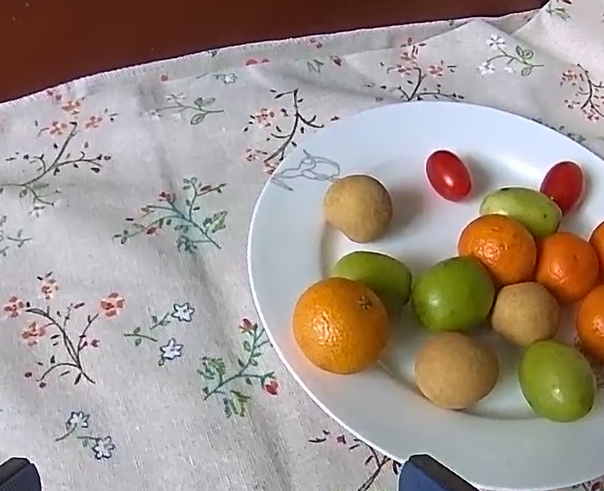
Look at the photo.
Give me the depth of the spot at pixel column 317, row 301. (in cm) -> About 22.2 cm from the camera.
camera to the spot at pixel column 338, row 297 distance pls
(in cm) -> It's roughly 22.1 cm from the lens.
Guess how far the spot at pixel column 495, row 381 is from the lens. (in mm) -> 227 mm from the camera.
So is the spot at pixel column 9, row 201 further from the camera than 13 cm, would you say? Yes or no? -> Yes
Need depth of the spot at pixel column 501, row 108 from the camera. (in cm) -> Estimated at 36.1 cm.
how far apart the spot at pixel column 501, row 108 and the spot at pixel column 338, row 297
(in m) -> Roughly 0.200 m.
